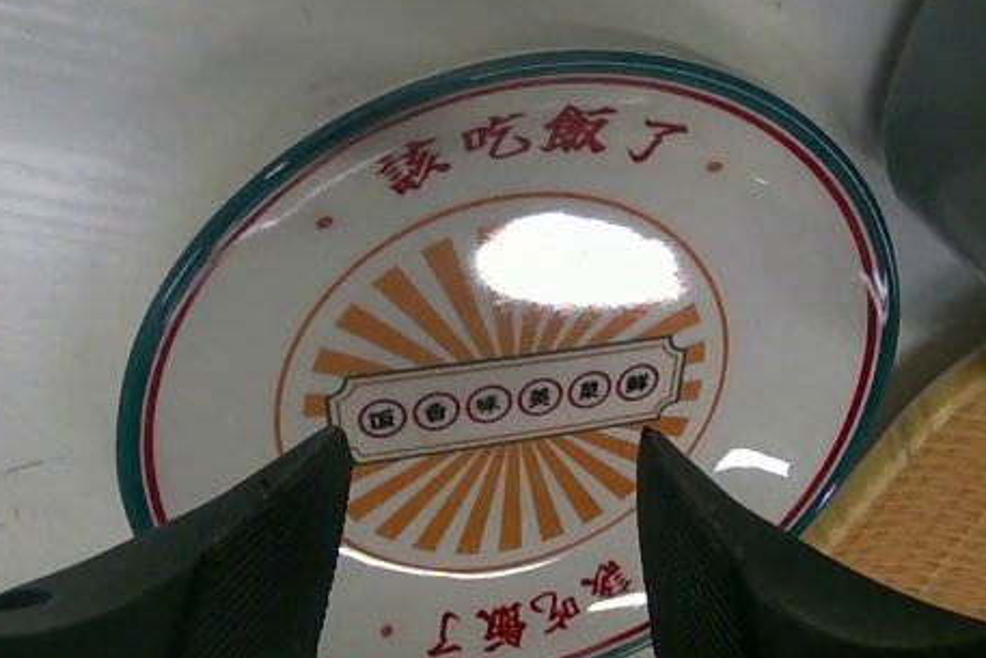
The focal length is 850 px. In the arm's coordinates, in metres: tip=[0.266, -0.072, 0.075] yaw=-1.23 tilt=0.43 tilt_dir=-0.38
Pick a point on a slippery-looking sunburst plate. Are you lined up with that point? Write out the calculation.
Slippery-looking sunburst plate: pixel (533, 259)
Going straight down, the gripper lands at: (422, 281)
Gap right in the image: about 0.027 m
Gap up in the image: about 0.002 m
Image right, in the arm's axes = (cos(yaw), sin(yaw)) = (cos(-1.23), sin(-1.23)) = (0.334, -0.942)
Image up, in the arm's axes = (-sin(yaw), cos(yaw)) = (0.942, 0.334)
Move = gap right * image right + gap up * image up = 0.027 * (0.334, -0.942) + 0.002 * (0.942, 0.334) = (0.011, -0.025) m
Goal = tip + move = (0.266, -0.072) + (0.011, -0.025) = (0.277, -0.097) m
Distance to move = sqrt(0.011^2 + (-0.025)^2) = 0.027 m
Lined up (within 0.02 m)? 0.027 >= 0.02, so no
